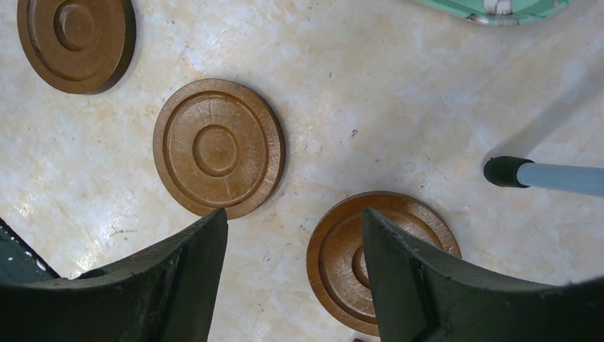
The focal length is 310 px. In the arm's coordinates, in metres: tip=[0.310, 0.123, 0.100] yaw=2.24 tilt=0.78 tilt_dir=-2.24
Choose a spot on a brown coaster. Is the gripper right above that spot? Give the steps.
Brown coaster: at (219, 142)
Where the gripper would land: (321, 186)
Gap right in the image: about -0.080 m
Gap up in the image: about 0.033 m
Image right, in the arm's axes = (cos(yaw), sin(yaw)) = (cos(2.24), sin(2.24)) = (-0.620, 0.784)
Image up, in the arm's axes = (-sin(yaw), cos(yaw)) = (-0.784, -0.620)
Move = gap right * image right + gap up * image up = -0.080 * (-0.620, 0.784) + 0.033 * (-0.784, -0.620) = (0.024, -0.083) m
Target = tip + move = (0.310, 0.123) + (0.024, -0.083) = (0.334, 0.040) m
Length of the move = sqrt(0.024^2 + (-0.083)^2) = 0.086 m
Lined up (within 0.02 m)? 0.086 >= 0.02, so no
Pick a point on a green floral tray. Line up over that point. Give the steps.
Green floral tray: at (506, 16)
Where the gripper would land: (321, 186)
Gap right in the image: about 0.112 m
Gap up in the image: about 0.110 m
Image right, in the arm's axes = (cos(yaw), sin(yaw)) = (cos(2.24), sin(2.24)) = (-0.620, 0.784)
Image up, in the arm's axes = (-sin(yaw), cos(yaw)) = (-0.784, -0.620)
Move = gap right * image right + gap up * image up = 0.112 * (-0.620, 0.784) + 0.110 * (-0.784, -0.620) = (-0.156, 0.020) m
Target = tip + move = (0.310, 0.123) + (-0.156, 0.020) = (0.154, 0.143) m
Length of the move = sqrt((-0.156)^2 + 0.020^2) = 0.157 m
Lined up before moving (within 0.02 m)? 0.157 >= 0.02, so no
